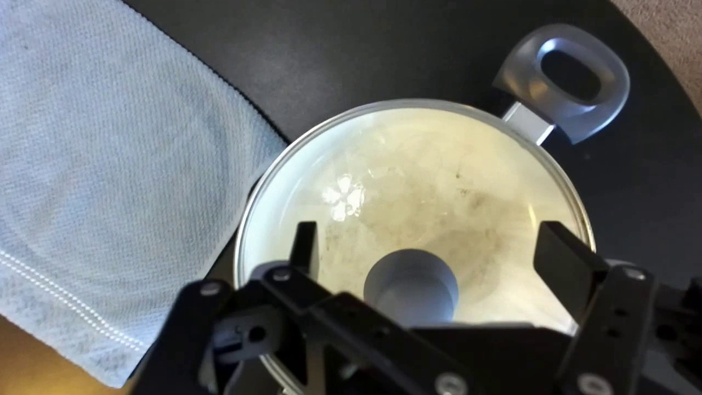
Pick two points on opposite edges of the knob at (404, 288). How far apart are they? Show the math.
True size ≈ 6.3 cm
Endpoints: (363, 288), (458, 288)
Apparent size = 458 - 363 = 95 px
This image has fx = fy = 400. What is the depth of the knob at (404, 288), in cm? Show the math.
Distance from the camera = focal length * true size / apparent size = 400 * 6.3 / 95 = 26.5 cm
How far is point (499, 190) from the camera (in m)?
0.35
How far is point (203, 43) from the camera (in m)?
0.35
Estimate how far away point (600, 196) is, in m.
0.35
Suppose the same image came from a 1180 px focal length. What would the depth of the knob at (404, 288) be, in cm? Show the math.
Distance from the camera = focal length * true size / apparent size = 1180 * 6.3 / 95 = 78.3 cm
